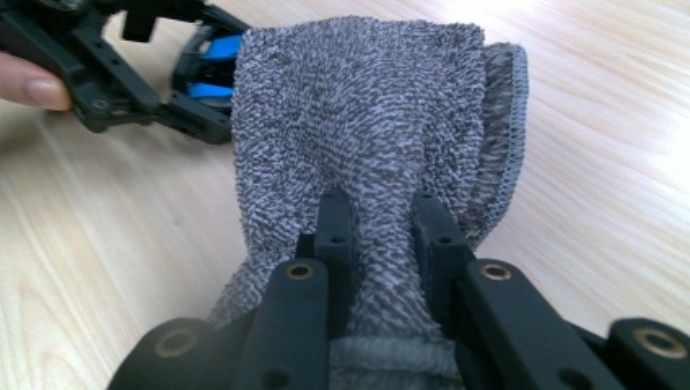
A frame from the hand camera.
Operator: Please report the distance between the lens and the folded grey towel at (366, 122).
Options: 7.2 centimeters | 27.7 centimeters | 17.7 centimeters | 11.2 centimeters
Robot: 11.2 centimeters
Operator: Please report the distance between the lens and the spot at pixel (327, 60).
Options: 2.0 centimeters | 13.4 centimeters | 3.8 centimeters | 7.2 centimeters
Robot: 13.4 centimeters
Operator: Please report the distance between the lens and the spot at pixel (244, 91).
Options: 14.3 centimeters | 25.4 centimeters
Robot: 14.3 centimeters
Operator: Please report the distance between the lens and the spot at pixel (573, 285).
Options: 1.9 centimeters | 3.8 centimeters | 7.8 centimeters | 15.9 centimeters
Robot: 15.9 centimeters
